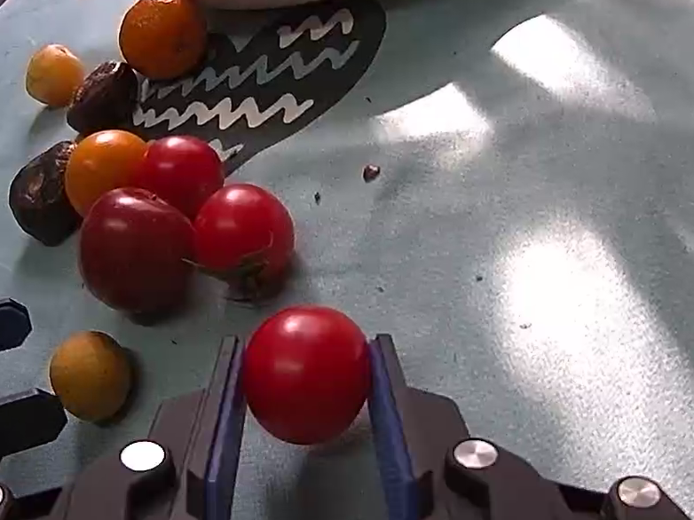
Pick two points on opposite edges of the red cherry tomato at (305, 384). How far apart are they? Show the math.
True size ≈ 3.1 cm
Edges: (305, 306), (305, 444)
Apparent size = 444 − 306 = 138 px
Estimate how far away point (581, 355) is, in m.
0.111
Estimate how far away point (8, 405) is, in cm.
12.2
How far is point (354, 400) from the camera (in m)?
0.112
